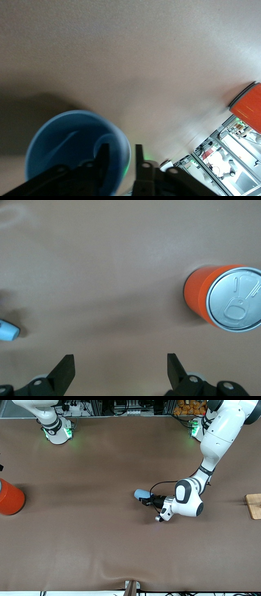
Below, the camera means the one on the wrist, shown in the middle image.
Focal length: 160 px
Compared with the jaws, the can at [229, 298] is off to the right.
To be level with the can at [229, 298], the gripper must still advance 0.229 meters.
